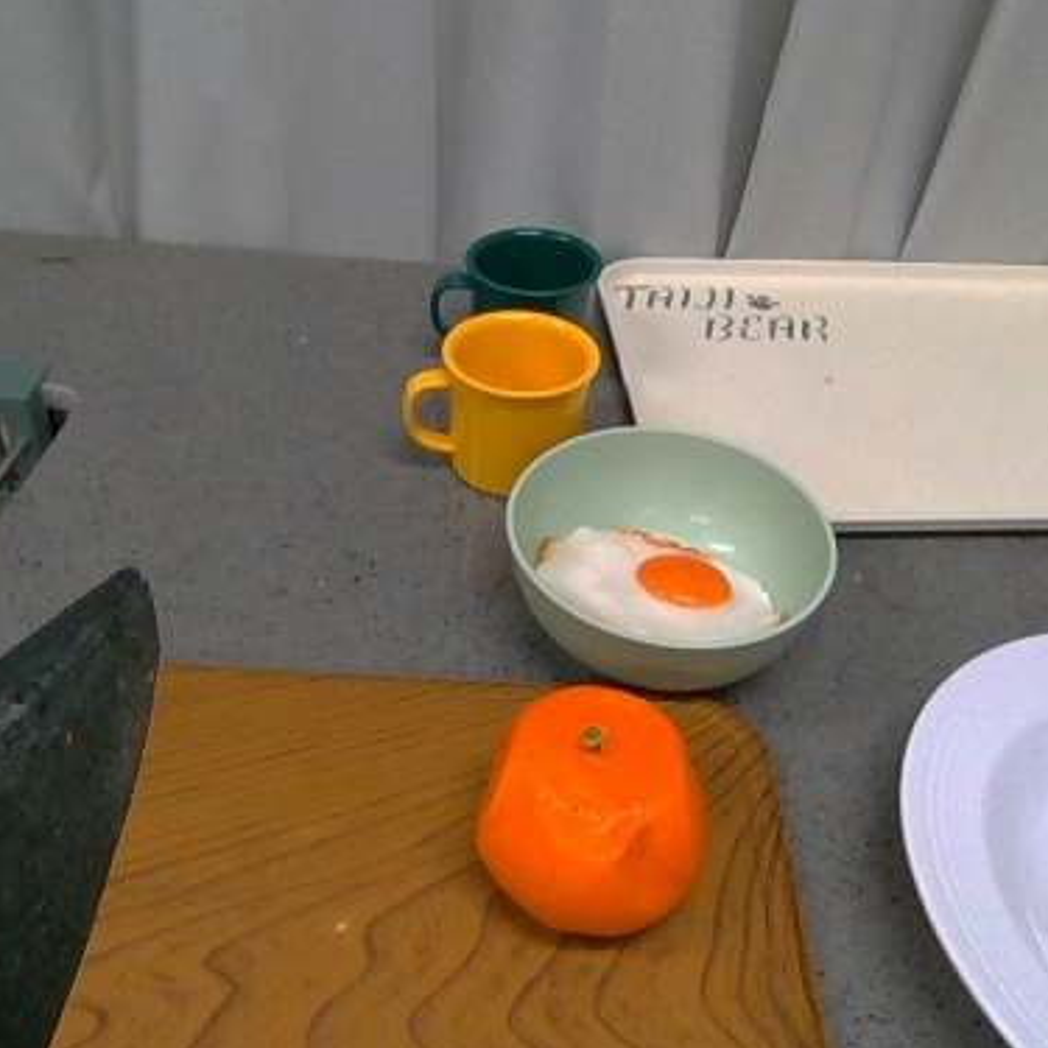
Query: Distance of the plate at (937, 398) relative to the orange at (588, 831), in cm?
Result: 41.4
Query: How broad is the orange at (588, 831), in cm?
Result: 6.8
